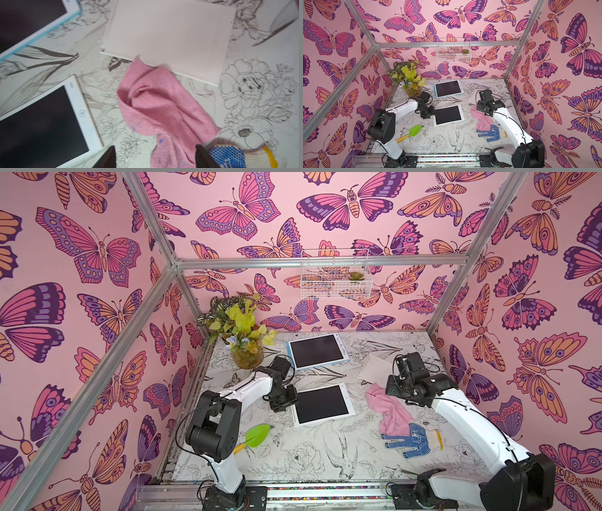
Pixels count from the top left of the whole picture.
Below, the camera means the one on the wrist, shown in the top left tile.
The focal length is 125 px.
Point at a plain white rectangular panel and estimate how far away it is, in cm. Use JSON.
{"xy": [165, 30], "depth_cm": 26.4}
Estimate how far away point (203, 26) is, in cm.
25.9
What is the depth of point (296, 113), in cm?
23.1
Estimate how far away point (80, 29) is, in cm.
27.9
